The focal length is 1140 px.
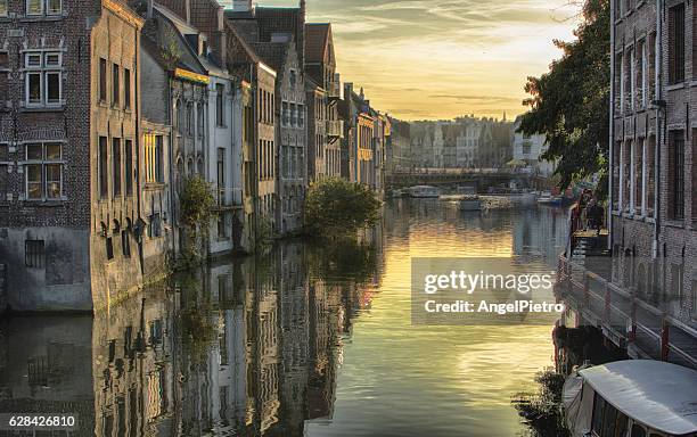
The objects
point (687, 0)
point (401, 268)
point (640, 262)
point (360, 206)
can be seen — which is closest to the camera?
point (687, 0)

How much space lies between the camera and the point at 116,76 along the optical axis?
131 ft

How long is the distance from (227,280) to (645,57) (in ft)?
67.7

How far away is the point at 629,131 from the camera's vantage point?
34031 millimetres

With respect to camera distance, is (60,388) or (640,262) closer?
(60,388)

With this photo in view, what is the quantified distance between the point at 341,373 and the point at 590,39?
74.5 ft

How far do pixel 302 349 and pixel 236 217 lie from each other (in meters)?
29.0

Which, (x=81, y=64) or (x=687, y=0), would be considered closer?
(x=687, y=0)

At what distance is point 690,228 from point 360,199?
143ft

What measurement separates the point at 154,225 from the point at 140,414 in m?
23.8

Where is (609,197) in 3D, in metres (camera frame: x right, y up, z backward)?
(8.52, 0.69, -37.09)

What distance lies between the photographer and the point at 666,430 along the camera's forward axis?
14242 millimetres

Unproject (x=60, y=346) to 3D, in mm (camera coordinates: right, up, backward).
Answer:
(-7460, -3324, -29516)

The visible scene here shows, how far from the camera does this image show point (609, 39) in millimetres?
41125

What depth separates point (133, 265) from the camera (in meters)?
40.5

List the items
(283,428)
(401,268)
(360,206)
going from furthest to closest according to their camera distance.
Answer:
(360,206) → (401,268) → (283,428)

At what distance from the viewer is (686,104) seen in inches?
1062

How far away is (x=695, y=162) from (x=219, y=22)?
3957 cm

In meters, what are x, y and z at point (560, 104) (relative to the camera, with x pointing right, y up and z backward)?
(9.00, 4.85, -48.22)

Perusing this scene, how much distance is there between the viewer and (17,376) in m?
25.9

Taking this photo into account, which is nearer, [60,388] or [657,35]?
[60,388]

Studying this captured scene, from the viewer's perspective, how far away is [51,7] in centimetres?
3556

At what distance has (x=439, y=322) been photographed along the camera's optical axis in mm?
35312
